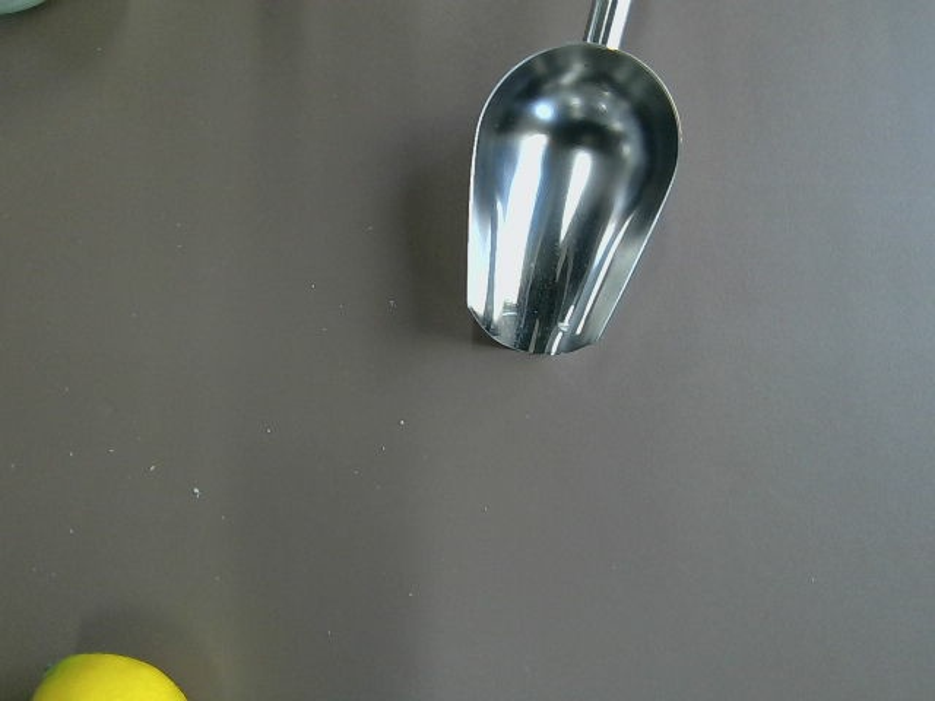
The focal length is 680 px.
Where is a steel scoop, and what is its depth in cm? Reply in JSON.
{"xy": [576, 142], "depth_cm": 33.8}
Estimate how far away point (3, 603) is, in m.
0.35
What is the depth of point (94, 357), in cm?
36.0
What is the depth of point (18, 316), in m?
0.36
